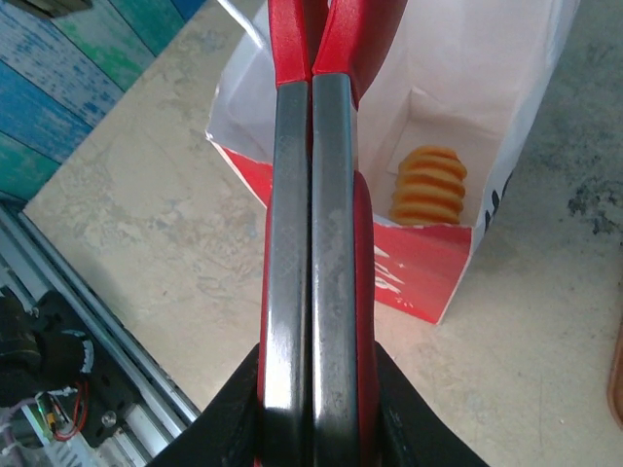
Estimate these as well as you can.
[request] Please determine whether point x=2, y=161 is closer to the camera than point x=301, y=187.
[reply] No.
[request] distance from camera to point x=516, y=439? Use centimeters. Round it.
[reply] About 31 cm.
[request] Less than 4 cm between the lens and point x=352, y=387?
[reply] No.
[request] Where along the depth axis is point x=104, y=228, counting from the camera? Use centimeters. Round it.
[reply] About 50 cm.
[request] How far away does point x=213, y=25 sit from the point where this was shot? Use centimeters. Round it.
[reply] About 57 cm.
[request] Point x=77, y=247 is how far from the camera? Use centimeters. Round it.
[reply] About 50 cm.
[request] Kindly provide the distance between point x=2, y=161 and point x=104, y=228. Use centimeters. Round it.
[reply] About 22 cm.
